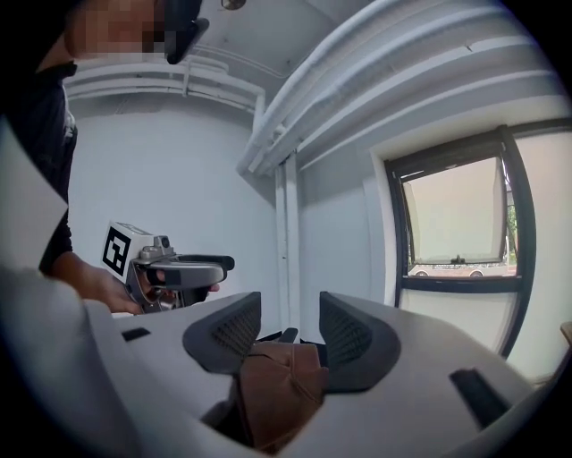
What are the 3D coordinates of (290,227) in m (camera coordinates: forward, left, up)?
(1.099, -0.007, 0.002)

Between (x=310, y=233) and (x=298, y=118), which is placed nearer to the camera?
(x=298, y=118)

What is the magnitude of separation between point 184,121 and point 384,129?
6.110 feet

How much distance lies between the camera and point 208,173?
3.896 feet

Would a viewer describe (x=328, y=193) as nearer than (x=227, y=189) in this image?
Yes

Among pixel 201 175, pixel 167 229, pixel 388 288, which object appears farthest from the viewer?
pixel 201 175

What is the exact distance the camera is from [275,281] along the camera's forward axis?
1485mm

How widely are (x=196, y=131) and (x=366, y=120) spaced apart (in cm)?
161.1

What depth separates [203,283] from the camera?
0.155 metres

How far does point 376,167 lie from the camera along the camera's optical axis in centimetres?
72.9

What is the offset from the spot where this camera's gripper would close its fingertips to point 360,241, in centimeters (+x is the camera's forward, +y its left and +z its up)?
(70.8, -46.9, -3.8)

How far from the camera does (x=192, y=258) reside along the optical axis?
21.2 cm

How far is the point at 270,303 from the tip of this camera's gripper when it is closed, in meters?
1.549

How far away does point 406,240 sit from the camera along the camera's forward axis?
77.3cm

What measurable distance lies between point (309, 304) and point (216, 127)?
2171 millimetres

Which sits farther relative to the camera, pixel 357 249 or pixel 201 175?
pixel 201 175

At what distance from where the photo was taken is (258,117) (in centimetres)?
97.9

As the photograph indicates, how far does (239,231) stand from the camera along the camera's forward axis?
1.322m

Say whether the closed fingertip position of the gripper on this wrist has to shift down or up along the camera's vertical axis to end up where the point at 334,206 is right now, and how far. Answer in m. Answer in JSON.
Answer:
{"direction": "up", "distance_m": 0.218}

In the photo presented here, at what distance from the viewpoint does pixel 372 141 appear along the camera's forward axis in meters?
0.697

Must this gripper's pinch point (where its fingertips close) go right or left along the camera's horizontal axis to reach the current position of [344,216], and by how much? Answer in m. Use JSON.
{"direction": "right", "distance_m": 0.400}

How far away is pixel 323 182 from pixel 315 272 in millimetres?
777

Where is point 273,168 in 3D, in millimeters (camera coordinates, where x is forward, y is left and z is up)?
(1302, 154, 601)

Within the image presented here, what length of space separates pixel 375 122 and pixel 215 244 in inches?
62.41

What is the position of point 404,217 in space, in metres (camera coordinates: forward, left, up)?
(0.781, -0.807, 0.071)

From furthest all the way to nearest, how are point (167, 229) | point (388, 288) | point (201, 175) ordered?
point (201, 175) > point (167, 229) > point (388, 288)

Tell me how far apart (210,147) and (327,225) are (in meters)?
1.433
